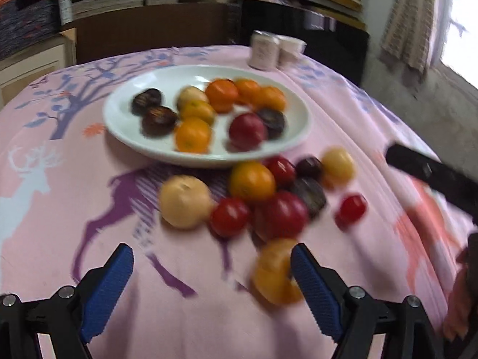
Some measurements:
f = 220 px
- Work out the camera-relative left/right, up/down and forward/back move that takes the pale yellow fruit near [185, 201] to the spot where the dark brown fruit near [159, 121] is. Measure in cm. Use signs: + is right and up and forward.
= (-3.8, 8.0, 7.4)
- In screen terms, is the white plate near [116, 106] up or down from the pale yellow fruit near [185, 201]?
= up
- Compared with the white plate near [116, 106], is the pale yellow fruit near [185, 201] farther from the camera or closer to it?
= closer
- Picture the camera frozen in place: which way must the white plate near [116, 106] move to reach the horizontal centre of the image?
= right
